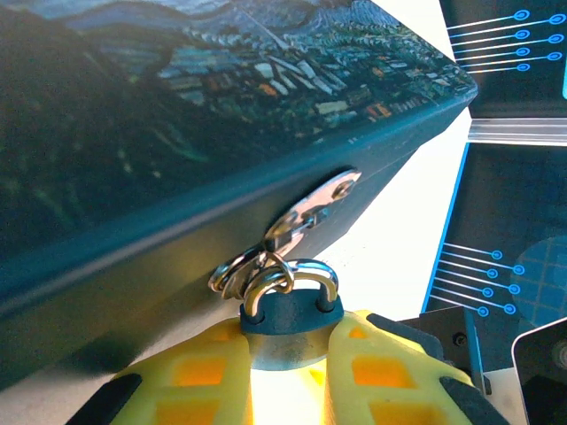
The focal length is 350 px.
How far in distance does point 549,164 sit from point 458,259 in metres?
0.245

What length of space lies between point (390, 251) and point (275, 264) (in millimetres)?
422

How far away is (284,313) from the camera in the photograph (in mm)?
77

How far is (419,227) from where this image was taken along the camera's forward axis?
545 millimetres

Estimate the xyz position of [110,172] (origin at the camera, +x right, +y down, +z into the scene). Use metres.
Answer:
(-0.021, -0.005, 0.042)

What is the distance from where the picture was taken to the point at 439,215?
24.57 inches

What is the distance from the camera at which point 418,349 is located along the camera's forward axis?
0.137 m

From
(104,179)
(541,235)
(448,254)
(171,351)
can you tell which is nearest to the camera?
(104,179)

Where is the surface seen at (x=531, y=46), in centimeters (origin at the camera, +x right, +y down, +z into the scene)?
(36.8, -24.6, 50.6)

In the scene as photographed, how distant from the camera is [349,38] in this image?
0.087 meters

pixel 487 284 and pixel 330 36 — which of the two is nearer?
pixel 330 36

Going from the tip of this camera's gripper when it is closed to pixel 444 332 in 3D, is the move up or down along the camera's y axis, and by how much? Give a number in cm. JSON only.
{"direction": "down", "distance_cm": 2.4}

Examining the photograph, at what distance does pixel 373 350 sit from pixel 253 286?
2.8 cm

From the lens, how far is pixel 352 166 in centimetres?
6.9

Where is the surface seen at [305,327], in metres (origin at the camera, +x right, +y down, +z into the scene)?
(0.005, 0.025, 0.075)

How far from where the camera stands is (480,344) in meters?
0.621

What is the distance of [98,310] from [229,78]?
41mm

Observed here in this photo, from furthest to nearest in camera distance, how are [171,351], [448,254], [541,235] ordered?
[448,254] → [541,235] → [171,351]

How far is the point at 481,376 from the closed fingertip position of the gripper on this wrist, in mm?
116

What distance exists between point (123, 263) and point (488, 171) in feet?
2.642

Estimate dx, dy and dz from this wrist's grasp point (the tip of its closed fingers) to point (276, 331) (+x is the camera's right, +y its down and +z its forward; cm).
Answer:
(-0.3, -0.9, -2.0)

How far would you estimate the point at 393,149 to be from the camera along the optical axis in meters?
0.080

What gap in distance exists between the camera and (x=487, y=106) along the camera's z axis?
66.8 centimetres

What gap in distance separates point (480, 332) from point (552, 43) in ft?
1.583

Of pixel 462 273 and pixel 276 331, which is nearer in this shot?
pixel 276 331

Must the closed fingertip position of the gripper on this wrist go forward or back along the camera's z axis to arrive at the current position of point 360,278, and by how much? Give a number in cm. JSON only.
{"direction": "forward", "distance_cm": 31.3}

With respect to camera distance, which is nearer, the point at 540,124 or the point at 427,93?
the point at 427,93
